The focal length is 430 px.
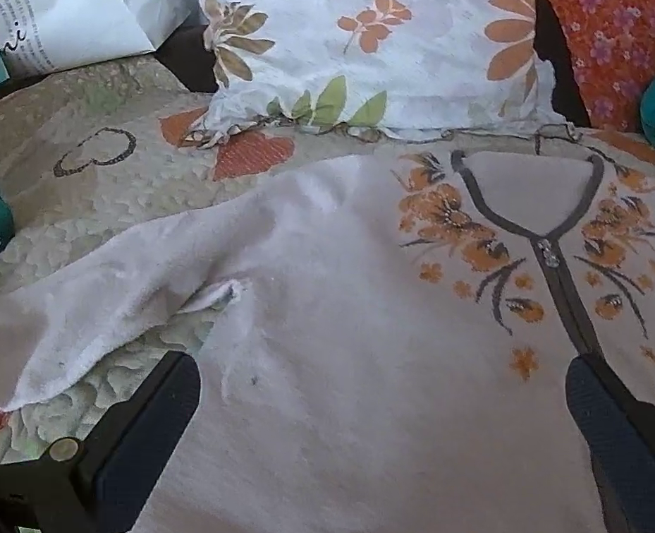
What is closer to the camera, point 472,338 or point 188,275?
point 472,338

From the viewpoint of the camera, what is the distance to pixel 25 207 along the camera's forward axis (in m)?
0.366

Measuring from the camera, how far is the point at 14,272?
300mm

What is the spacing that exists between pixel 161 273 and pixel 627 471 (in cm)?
28.0

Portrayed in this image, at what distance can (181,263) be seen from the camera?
0.308 m

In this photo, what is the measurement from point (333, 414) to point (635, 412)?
0.165 meters

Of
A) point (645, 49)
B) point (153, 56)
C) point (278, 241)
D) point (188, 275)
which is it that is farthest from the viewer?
point (153, 56)

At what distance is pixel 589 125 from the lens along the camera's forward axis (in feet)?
1.699

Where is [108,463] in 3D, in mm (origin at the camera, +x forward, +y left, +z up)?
(68, 42, -37)

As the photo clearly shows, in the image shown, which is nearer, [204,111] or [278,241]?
[278,241]

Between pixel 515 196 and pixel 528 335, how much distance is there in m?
0.148

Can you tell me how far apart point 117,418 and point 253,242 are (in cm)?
26.2

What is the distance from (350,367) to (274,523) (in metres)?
0.099

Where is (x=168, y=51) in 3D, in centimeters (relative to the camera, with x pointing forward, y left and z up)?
(60.8, 26.7, 33.6)

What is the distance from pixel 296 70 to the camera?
451 mm

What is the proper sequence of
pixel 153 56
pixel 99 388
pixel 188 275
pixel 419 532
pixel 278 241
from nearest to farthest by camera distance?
pixel 419 532, pixel 99 388, pixel 188 275, pixel 278 241, pixel 153 56

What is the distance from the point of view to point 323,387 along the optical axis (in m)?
0.232

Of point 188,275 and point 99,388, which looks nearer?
point 99,388

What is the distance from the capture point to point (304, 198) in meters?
0.371

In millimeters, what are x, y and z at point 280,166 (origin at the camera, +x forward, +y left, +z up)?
(420, 47, 97)

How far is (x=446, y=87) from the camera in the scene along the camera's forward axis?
1.406ft

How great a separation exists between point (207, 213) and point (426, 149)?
23.1 cm

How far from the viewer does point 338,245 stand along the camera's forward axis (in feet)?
1.060
